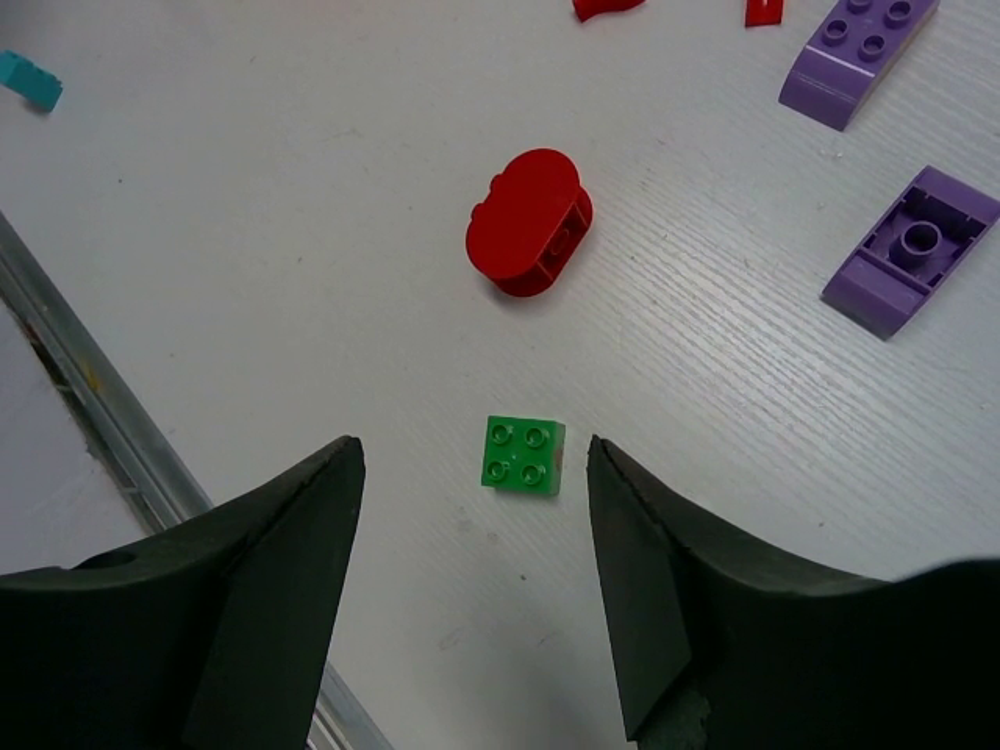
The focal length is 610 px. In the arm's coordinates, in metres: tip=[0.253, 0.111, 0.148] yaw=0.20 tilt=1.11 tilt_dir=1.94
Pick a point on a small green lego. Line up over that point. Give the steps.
Small green lego: pixel (522, 457)
Spot straight below the gripper: (581, 476)
Gap right in the image ≈ -0.022 m
Gap up in the image ≈ 0.008 m
Image right, in the arm's axes = (cos(yaw), sin(yaw)) = (cos(0.20), sin(0.20)) = (0.980, 0.199)
Image up, in the arm's axes = (-sin(yaw), cos(yaw)) = (-0.199, 0.980)
Move = gap right * image right + gap up * image up = -0.022 * (0.980, 0.199) + 0.008 * (-0.199, 0.980) = (-0.023, 0.003) m
Target = tip + move = (0.253, 0.111) + (-0.023, 0.003) = (0.230, 0.114) m
Length of the move = sqrt((-0.023)^2 + 0.003^2) = 0.023 m
Lined up before moving (within 0.02 m)? 0.023 >= 0.02, so no
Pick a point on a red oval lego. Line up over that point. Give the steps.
Red oval lego: pixel (533, 219)
Spot straight below the gripper: (581, 476)
Gap right in the image ≈ -0.012 m
Gap up in the image ≈ 0.110 m
Image right, in the arm's axes = (cos(yaw), sin(yaw)) = (cos(0.20), sin(0.20)) = (0.980, 0.199)
Image up, in the arm's axes = (-sin(yaw), cos(yaw)) = (-0.199, 0.980)
Move = gap right * image right + gap up * image up = -0.012 * (0.980, 0.199) + 0.110 * (-0.199, 0.980) = (-0.034, 0.105) m
Target = tip + move = (0.253, 0.111) + (-0.034, 0.105) = (0.219, 0.216) m
Length of the move = sqrt((-0.034)^2 + 0.105^2) = 0.110 m
Lined up before moving (within 0.02 m)? 0.110 >= 0.02, so no
